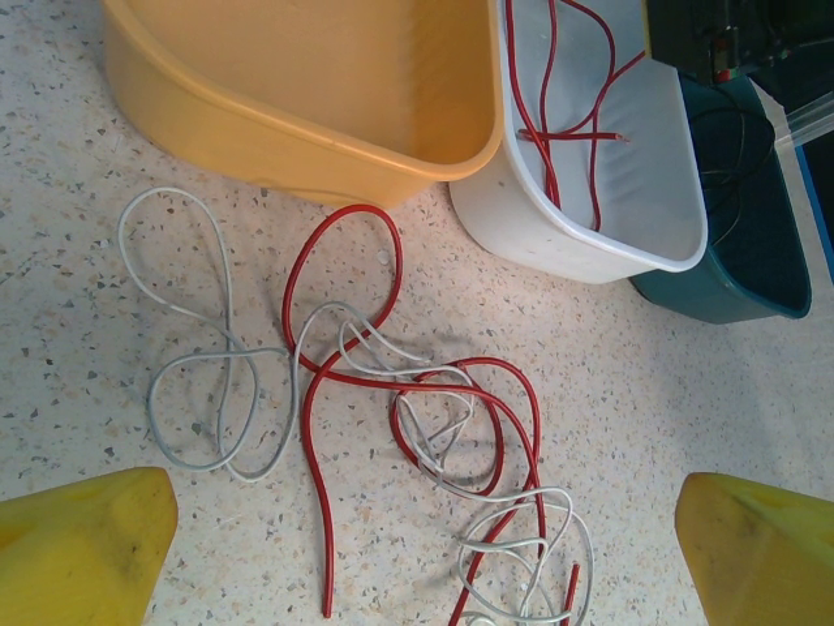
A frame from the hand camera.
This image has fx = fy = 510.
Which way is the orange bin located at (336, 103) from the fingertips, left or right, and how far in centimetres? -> Left: 4.6 cm.
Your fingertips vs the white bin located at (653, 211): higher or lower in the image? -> Lower.
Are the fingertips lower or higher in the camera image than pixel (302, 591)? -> Higher.
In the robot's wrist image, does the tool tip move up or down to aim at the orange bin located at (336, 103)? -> Up.
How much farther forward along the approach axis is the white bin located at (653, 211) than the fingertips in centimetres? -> About 26.0 cm.
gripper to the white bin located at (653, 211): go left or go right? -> Right.
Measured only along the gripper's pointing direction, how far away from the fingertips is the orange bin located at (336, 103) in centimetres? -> About 21.0 cm.
